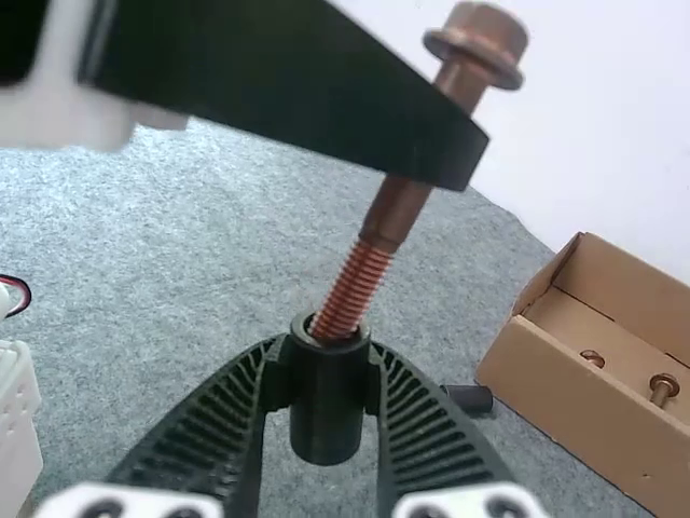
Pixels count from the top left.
Question: Depth to pixel column 266, row 283, please.
A: 14.9in
B: 32.5in
Answer: A

Question: How do pixel column 160, row 139 and pixel column 359, row 324 compare, which is closer to the camera?
A: pixel column 359, row 324
B: pixel column 160, row 139
Answer: A

Question: In this picture, how far from the camera is pixel column 413, row 377?
A: 7.6in
B: 4.3in
Answer: B

Question: Between pixel column 502, row 291 and pixel column 413, row 377, what's the distance?
A: 14.4in
B: 25.4in
Answer: A

Question: Estimate depth: pixel column 588, row 338.
A: 8.9in
B: 17.0in
Answer: B

Question: When you look at this picture and think about how far things are from the camera, which would you say is nearer, pixel column 502, row 291 or pixel column 104, row 427?
A: pixel column 104, row 427
B: pixel column 502, row 291
Answer: A

Question: What's the length of the vector from pixel column 266, row 283 to pixel column 359, row 324?
A: 6.0in
B: 10.5in
C: 3.4in
Answer: B

